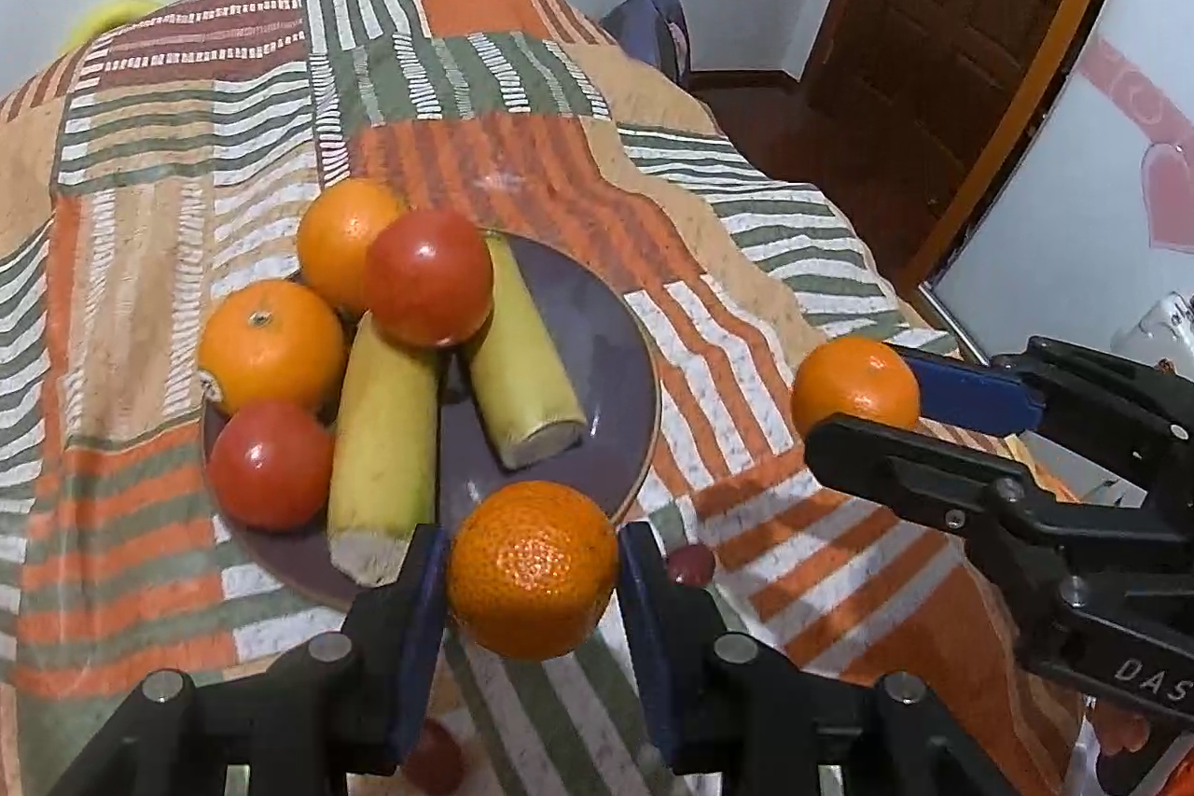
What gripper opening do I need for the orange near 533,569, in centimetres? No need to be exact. 3 cm
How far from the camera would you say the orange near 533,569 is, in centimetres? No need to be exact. 10 cm
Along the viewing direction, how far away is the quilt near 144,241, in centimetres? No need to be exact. 27 cm
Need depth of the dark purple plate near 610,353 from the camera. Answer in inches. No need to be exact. 10 in
